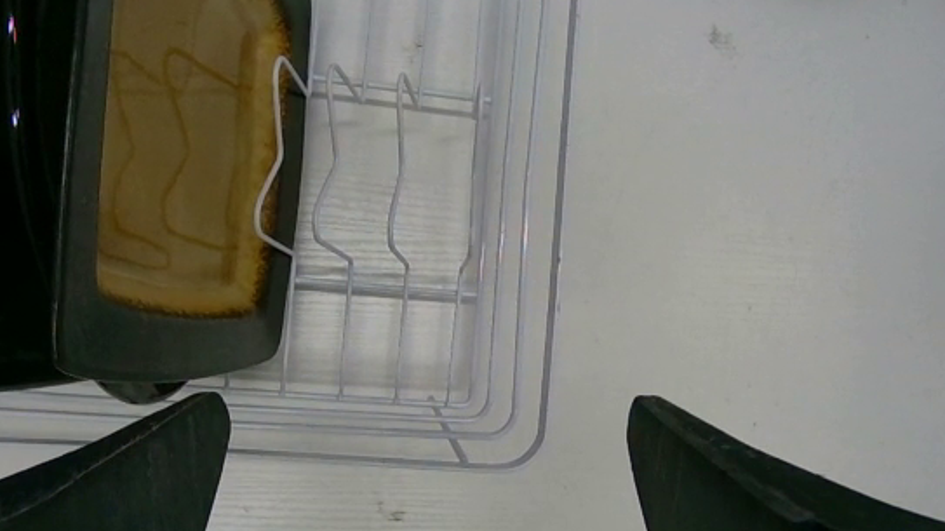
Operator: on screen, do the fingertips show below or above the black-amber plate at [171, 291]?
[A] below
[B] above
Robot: [A]
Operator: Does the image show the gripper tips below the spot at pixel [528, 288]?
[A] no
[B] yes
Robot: [B]
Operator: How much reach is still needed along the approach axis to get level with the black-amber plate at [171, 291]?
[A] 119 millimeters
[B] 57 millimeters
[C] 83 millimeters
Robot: [C]
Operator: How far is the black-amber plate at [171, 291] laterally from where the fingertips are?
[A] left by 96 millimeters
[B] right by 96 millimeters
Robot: [A]
